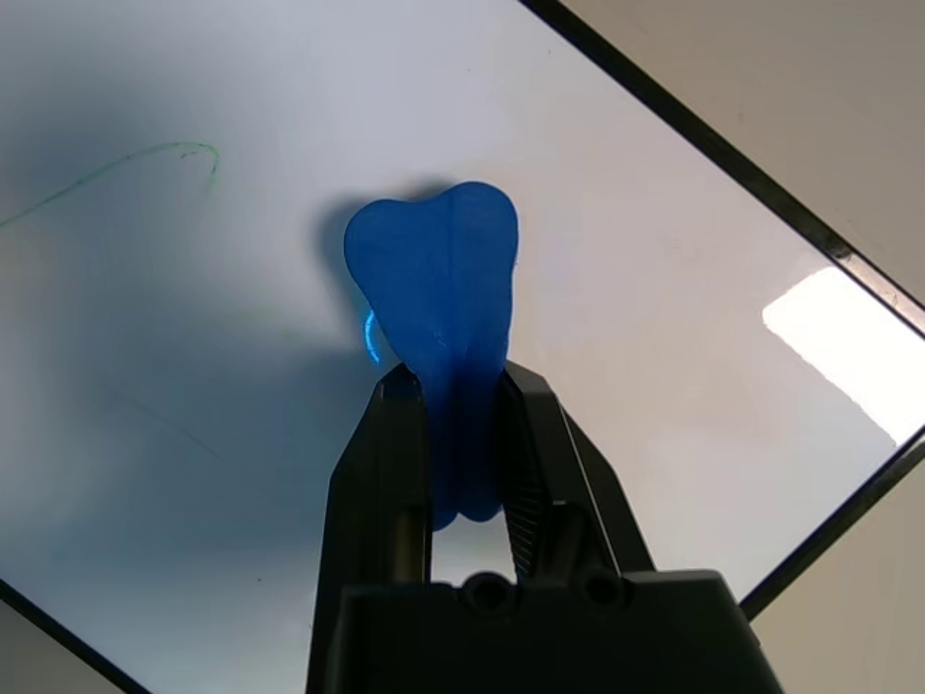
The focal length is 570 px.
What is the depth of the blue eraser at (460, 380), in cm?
12.7
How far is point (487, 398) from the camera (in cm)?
12.4
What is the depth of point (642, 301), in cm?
15.3
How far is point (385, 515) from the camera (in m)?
0.079
